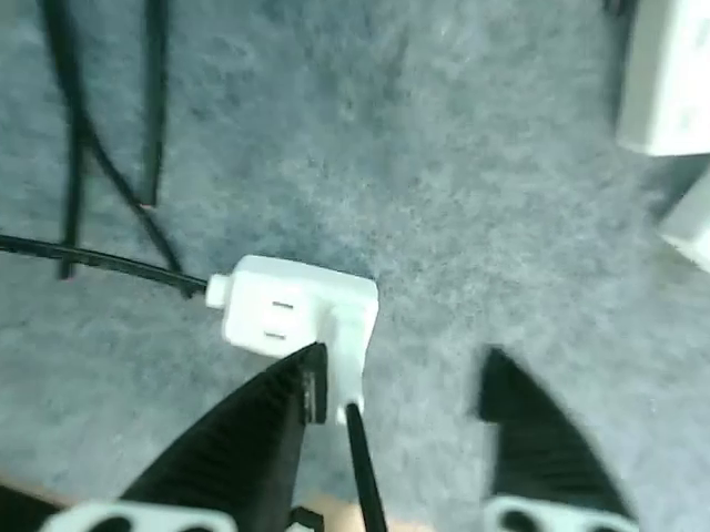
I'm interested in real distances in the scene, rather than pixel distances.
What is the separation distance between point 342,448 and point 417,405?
0.123 ft

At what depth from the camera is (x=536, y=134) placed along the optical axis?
0.516ft

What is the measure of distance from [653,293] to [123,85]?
18.9 centimetres

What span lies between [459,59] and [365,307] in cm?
8.1

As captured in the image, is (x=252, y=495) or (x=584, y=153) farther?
(x=584, y=153)

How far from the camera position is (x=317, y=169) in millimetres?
163

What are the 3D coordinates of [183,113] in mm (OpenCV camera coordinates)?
(-57, -48, 157)

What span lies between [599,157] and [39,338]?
0.209 m

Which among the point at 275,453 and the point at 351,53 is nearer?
the point at 275,453

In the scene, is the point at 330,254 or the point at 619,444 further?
the point at 619,444

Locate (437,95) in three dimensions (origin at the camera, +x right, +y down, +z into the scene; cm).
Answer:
(2.1, -5.2, 15.3)

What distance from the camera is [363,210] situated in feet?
0.552

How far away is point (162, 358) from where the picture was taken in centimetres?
19.2

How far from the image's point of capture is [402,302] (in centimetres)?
18.1

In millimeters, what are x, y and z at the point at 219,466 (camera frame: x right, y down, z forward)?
(-25, 34, 86)

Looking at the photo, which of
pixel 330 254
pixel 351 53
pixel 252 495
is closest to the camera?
pixel 252 495

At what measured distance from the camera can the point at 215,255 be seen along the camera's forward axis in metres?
0.175

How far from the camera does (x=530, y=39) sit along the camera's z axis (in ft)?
0.480

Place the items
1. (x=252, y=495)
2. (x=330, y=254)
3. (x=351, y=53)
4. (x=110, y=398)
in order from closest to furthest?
(x=252, y=495)
(x=351, y=53)
(x=330, y=254)
(x=110, y=398)

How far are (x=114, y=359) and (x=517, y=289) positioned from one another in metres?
0.153

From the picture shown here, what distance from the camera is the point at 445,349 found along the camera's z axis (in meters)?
0.189

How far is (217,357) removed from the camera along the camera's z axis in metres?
0.192

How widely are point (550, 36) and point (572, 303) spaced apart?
3.54 inches
